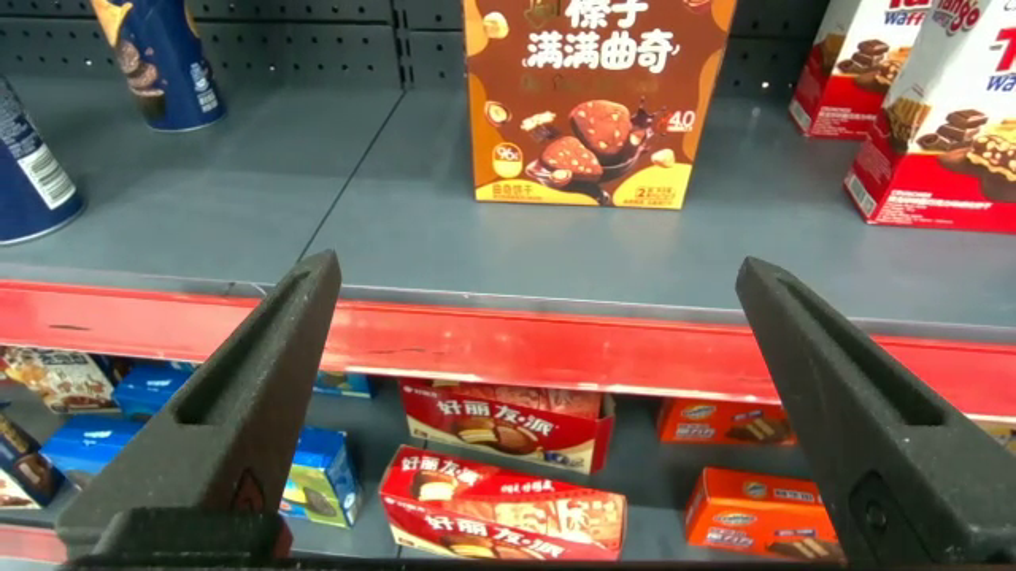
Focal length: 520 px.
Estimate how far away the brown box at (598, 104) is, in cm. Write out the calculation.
Actual span ≈ 13.2 cm
Endpoints: (470, 104), (707, 104)
Span in the image = 707 − 470 = 237 px
Distance = focal length × actual span / span in the image = 520 × 13.2 / 237 = 29.0 cm
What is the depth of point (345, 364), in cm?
28.4
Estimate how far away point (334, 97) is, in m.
0.471
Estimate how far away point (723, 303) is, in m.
0.274
